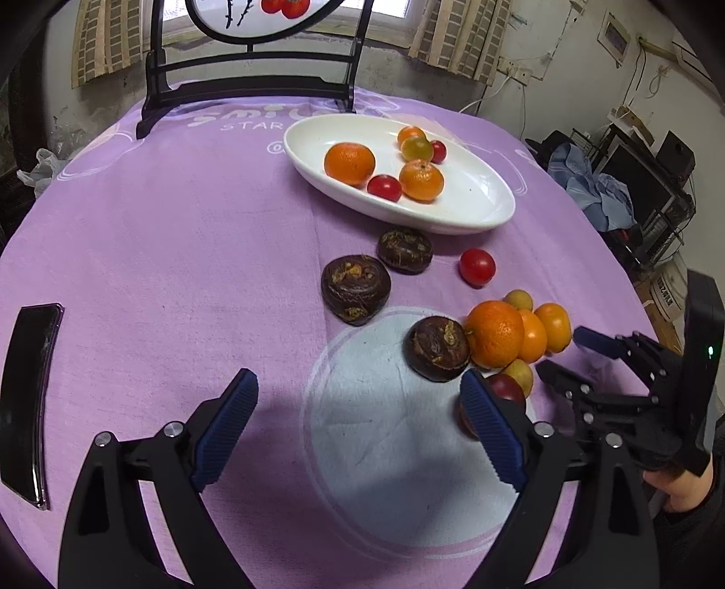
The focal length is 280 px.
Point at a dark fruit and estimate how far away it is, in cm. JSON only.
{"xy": [356, 283], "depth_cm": 16.6}
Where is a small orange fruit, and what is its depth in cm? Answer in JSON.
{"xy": [348, 162], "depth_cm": 21.5}
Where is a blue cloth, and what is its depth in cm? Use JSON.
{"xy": [582, 189], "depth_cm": 76.1}
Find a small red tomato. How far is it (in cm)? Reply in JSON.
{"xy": [476, 267], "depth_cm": 20.5}
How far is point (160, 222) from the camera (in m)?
0.19
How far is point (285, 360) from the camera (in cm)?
15.3
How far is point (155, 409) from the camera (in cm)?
11.6
